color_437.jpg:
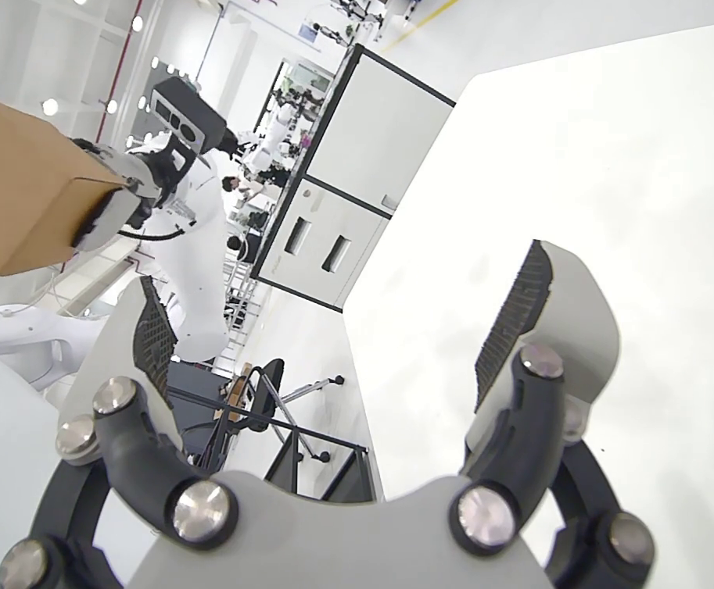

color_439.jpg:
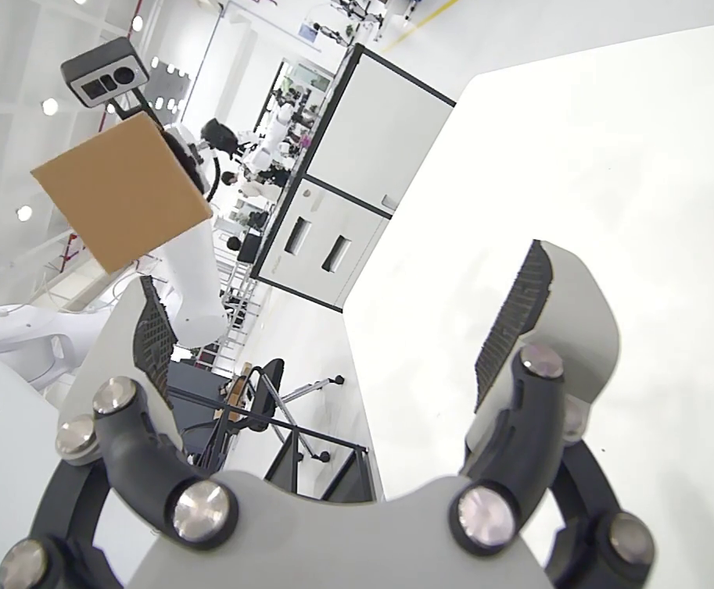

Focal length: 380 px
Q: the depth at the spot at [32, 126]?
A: Around 400.7 cm
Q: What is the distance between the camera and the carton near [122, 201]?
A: Around 23.8 cm
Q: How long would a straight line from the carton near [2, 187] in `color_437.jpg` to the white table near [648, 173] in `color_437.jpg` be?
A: Around 47.5 cm
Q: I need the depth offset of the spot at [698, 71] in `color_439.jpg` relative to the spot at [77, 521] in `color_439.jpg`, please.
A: Around 20.6 cm
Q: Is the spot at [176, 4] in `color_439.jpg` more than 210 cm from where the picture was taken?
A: Yes
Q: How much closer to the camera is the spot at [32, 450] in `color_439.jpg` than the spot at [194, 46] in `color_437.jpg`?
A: 466.5 cm
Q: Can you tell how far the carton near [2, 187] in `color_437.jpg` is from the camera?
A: Around 21.2 cm
